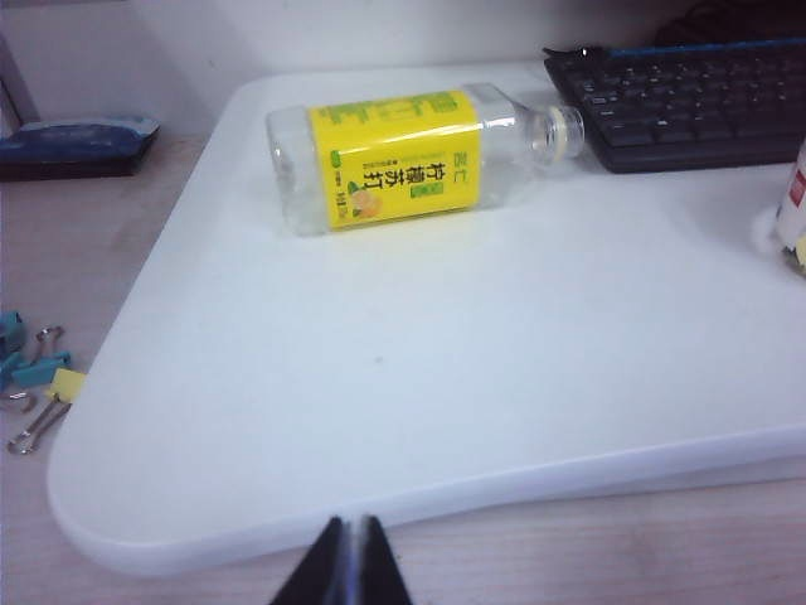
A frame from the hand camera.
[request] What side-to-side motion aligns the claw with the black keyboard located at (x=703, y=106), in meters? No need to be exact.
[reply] right: 0.19
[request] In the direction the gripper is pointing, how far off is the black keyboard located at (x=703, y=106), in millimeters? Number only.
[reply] 321
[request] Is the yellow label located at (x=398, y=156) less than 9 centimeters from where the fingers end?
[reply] no
